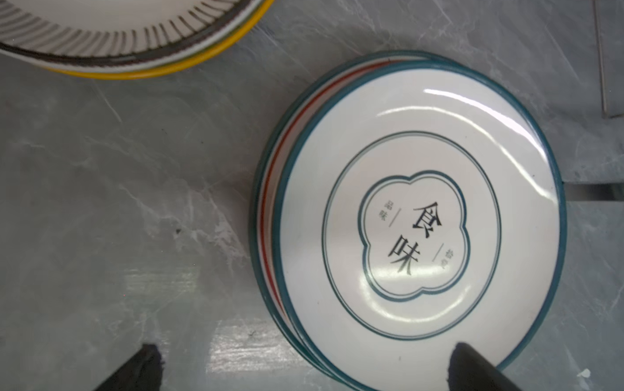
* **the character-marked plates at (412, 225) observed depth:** 18.6 cm
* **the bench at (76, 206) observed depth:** 17.6 cm
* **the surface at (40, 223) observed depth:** 17.2 cm
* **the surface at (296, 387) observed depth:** 20.6 cm
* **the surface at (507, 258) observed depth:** 19.6 cm
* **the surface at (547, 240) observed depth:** 19.4 cm
